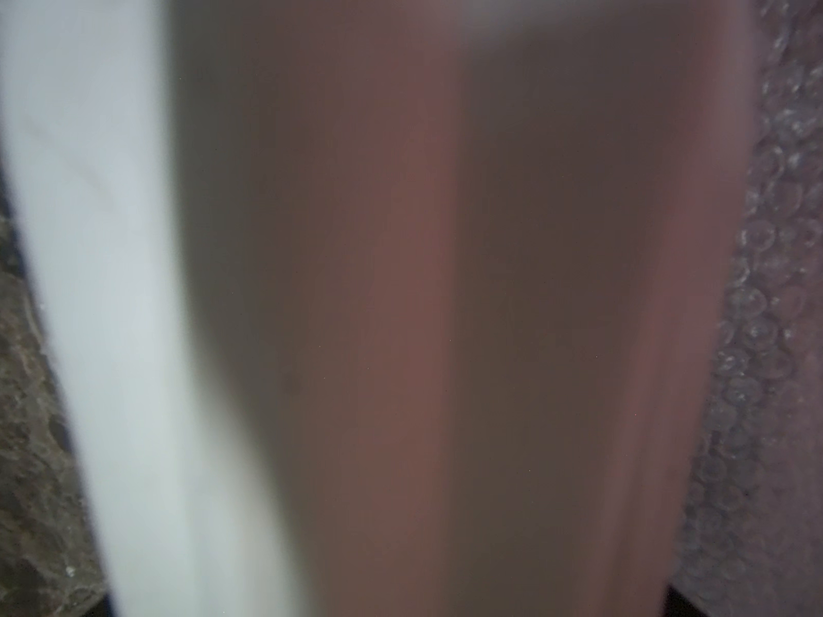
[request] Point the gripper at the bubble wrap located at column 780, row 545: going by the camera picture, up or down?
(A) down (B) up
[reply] A
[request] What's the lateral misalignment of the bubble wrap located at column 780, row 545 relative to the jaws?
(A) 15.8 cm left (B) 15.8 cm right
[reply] B
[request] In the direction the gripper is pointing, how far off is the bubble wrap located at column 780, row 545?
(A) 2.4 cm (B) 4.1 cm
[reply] A
